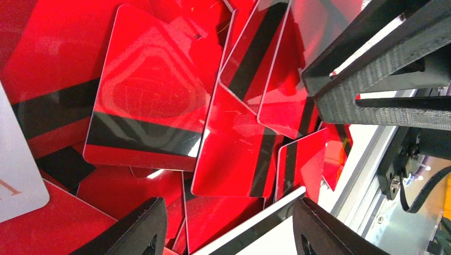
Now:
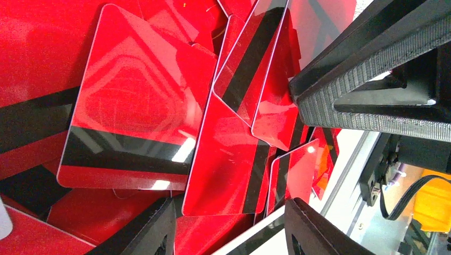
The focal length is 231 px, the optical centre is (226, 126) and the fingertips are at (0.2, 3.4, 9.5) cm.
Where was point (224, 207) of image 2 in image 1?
[231, 190]
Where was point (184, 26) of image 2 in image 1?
[191, 23]
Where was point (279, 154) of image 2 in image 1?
[286, 142]
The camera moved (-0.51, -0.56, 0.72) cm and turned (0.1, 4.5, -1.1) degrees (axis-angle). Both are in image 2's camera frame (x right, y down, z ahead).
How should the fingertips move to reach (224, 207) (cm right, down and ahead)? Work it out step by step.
In image 1: (231, 190)
Lens distortion: small
Without the rotation = (231, 190) rotated by (-0.1, -4.5, 1.1) degrees = (212, 190)
Disparity in y = 190 − 207 = -17 px
Pixels from centre = 190 − 126 = 64 px
Depth = (focal length × move down − pixels from centre × move ahead) ÷ disparity = (231 × (-0.56) − 64 × 0.72) ÷ (-17) = (-129.36 − 46.08) ÷ (-17) = -175.44 ÷ (-17) = 10.3 cm
Right of the camera = (x − centre x) × depth ÷ focal length = (224 − 226) × 10.3 ÷ 231 = -0.1 cm
Down from the camera = (y − centre y) × depth ÷ focal length = (207 − 126) × 10.3 ÷ 231 = 3.6 cm
From the fingertips = (right, down, depth) − fingertips = (-0.1, 3.6, 10.3) − (0.2, 3.4, 9.5) = (-0.3, 0.2, 0.8) cm
Would closing now pinch that exact spot? maybe
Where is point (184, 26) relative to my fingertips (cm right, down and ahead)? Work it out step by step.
In image 1: (191, 23)
Lens distortion: small
Without the rotation = (191, 23) rotated by (-0.1, -4.5, 1.1) degrees = (174, 21)
Disparity in x = 174 − 184 = -10 px
Pixels from centre = 174 − 226 = -52 px
Depth = (focal length × move right − pixels from centre × move ahead) ÷ disparity = (231 × (-0.51) − (-52) × 0.72) ÷ (-10) = (-117.81 − (-37.44)) ÷ (-10) = -80.37 ÷ (-10) = 8.0 cm
Right of the camera = (x − centre x) × depth ÷ focal length = (184 − 226) × 8.0 ÷ 231 = -1.5 cm
Down from the camera = (y − centre y) × depth ÷ focal length = (26 − 126) × 8.0 ÷ 231 = -3.5 cm
From the fingertips = (right, down, depth) − fingertips = (-1.5, -3.5, 8.0) − (0.2, 3.4, 9.5) = (-1.7, -6.9, -1.5) cm
Would closing now pinch that exact spot? no
